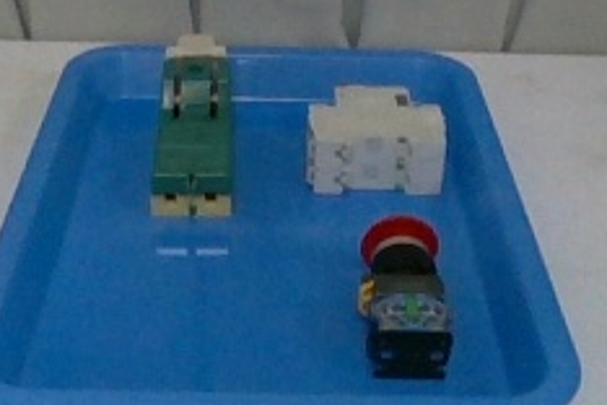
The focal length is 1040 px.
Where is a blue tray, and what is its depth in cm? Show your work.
Location: (115, 312)
Edge pixels: (0, 231), (532, 241)
Size in the image = sqrt((532 - 0)^2 + (241 - 231)^2) = 532 px
Actual size ≈ 26.3 cm
Depth = focal length * actual size / size in the image = 1040 * 26.3 / 532 = 51.4 cm
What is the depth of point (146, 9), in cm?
73.5
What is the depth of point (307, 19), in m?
0.733
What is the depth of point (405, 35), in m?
0.739
